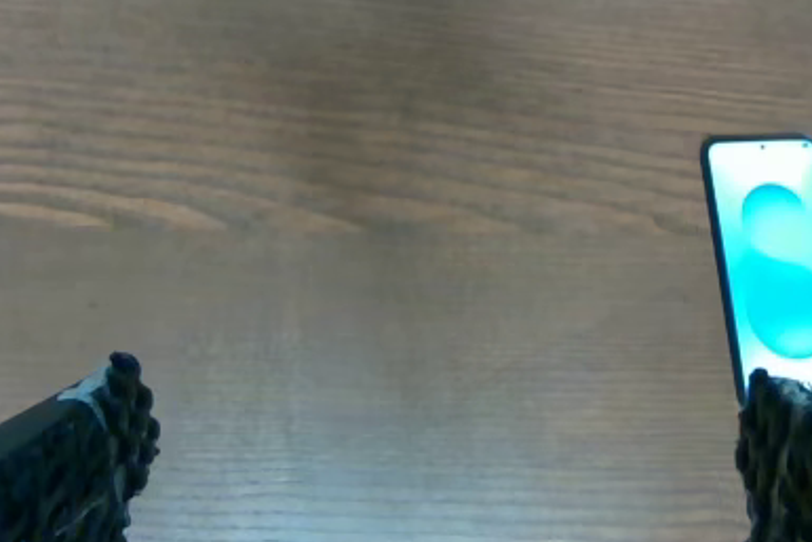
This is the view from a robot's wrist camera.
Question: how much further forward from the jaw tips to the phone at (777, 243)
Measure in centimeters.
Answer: Still 27.1cm.

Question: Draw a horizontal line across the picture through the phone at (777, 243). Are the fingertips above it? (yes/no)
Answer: No.

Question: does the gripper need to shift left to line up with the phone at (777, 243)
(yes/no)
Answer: No

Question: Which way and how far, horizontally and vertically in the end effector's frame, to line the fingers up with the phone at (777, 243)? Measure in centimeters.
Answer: Shift 19.0cm to the right and 14.1cm down.

